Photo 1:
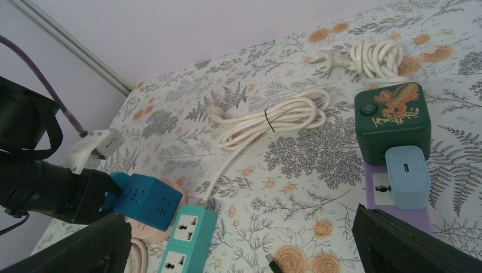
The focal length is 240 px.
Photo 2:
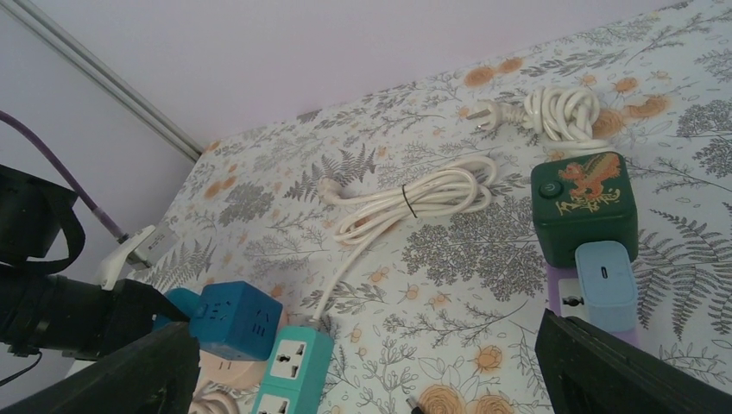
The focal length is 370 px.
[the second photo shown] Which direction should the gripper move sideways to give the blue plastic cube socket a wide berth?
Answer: right
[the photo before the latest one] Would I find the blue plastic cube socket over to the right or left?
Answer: right
